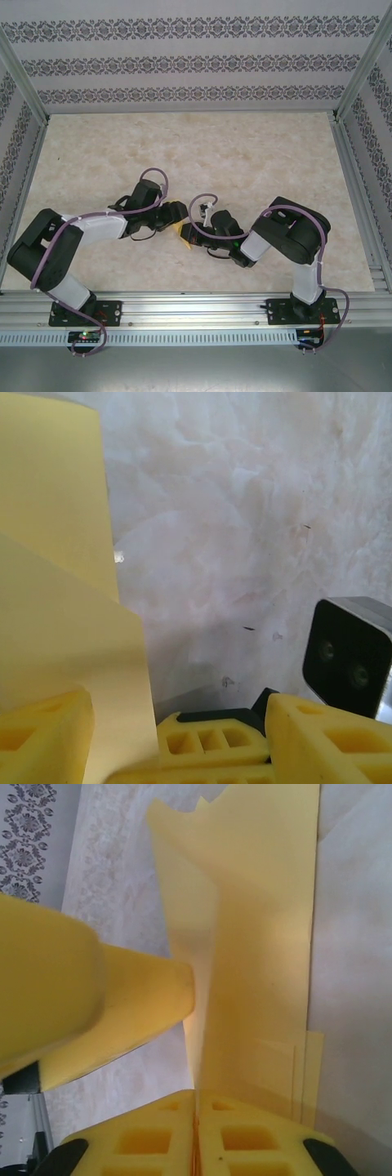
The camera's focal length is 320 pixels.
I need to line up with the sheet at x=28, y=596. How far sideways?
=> Left by 4.0 cm
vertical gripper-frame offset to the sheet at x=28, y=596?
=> Up by 3.4 cm
